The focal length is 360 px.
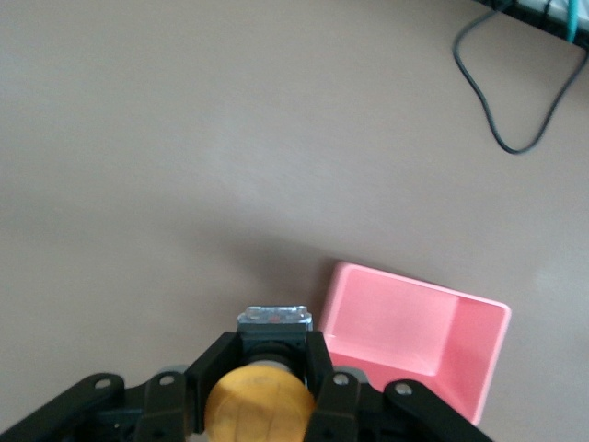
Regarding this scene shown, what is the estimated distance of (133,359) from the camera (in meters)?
0.354

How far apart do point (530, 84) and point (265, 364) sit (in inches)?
15.02

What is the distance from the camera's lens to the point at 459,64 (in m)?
0.350

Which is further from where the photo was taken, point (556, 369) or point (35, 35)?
point (556, 369)

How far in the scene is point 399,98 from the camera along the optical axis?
350 millimetres

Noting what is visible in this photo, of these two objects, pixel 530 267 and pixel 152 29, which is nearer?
pixel 152 29

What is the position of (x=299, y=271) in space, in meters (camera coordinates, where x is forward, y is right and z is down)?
(0.355, 0.003, 0.048)

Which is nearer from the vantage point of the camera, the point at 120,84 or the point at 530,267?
the point at 120,84

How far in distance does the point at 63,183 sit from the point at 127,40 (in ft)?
0.495

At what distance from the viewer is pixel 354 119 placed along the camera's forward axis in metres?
0.349

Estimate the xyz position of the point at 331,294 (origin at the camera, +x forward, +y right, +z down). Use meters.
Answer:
(0.328, 0.032, 0.066)

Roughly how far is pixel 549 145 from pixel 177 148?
1.222 ft

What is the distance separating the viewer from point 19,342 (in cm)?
34.9

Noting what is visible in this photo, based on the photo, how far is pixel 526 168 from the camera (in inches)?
14.07

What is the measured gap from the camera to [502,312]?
0.296 m

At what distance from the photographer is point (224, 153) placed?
0.347 metres

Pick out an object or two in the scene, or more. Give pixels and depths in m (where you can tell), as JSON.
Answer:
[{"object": "black cable", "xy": [485, 104]}, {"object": "yellow button", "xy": [259, 405], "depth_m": 0.118}, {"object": "pink-red box", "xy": [479, 361], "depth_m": 0.309}]

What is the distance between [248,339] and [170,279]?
22.0 cm
